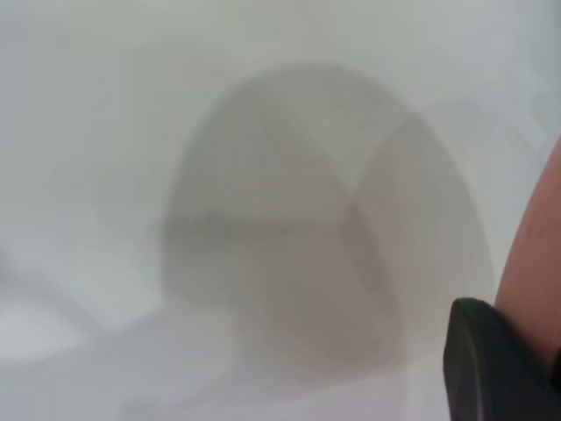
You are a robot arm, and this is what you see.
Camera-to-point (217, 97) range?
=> 193 millimeters
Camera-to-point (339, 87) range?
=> 238 millimeters
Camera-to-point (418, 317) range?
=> 252 millimeters
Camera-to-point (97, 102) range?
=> 165 millimeters
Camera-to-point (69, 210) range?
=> 156 millimeters
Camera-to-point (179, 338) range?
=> 173 millimeters
